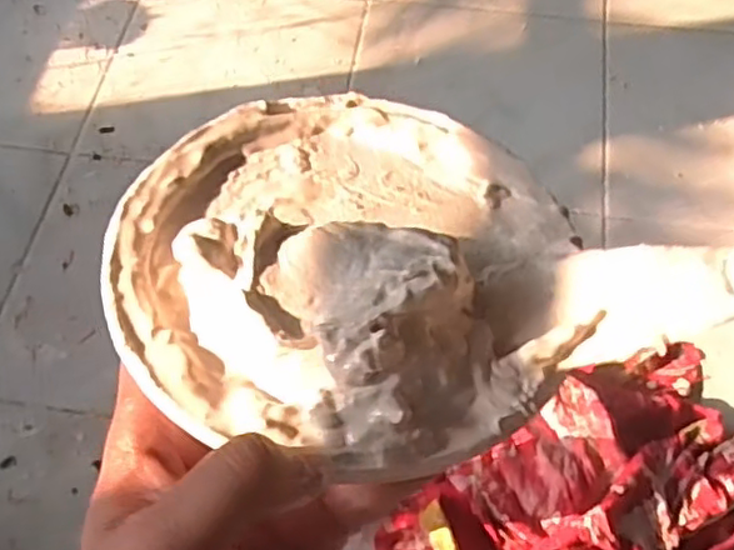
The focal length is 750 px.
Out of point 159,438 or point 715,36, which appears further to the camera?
point 715,36

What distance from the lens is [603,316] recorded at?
258 millimetres

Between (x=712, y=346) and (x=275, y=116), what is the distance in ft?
1.846

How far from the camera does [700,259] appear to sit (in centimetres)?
25.7

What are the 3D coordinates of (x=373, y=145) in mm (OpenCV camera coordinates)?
(3, -57, 331)

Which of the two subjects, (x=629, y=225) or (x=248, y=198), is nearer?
(x=248, y=198)

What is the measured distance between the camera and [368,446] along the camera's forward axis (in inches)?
9.23

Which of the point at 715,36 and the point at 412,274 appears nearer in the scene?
the point at 412,274

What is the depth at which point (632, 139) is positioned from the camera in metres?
0.861

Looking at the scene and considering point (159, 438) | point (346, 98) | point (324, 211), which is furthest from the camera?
point (346, 98)

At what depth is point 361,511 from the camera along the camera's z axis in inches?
9.95

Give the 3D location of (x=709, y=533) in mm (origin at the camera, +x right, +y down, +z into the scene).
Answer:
(281, 212, 626)

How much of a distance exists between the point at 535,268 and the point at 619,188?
1.934 ft

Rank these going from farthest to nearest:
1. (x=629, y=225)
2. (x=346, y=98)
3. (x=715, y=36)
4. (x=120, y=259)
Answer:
(x=715, y=36) > (x=629, y=225) > (x=346, y=98) > (x=120, y=259)

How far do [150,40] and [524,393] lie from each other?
0.850 m

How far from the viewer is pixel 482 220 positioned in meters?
0.309

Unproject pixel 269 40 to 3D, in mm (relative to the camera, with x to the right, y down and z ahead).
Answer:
(-123, -296, 953)

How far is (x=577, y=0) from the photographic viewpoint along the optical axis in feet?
3.231

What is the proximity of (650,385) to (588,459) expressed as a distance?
14.5cm

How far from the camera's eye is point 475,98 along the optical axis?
2.930 feet

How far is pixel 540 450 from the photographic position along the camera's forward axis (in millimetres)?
604

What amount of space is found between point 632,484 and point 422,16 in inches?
25.03

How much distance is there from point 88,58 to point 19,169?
7.22 inches
